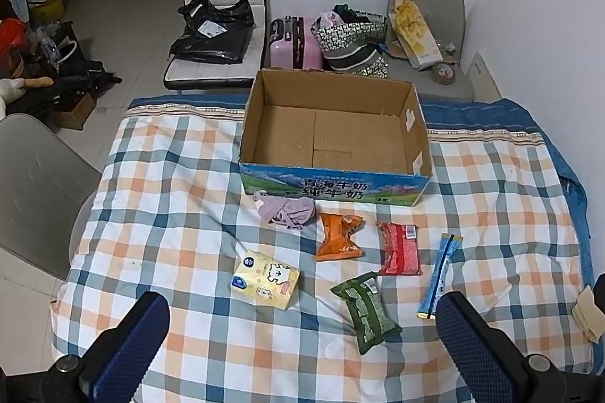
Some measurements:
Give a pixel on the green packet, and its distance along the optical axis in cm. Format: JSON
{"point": [366, 311], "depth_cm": 48.9}
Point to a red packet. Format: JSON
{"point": [400, 248]}
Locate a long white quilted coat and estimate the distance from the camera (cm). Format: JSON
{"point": null, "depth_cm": null}
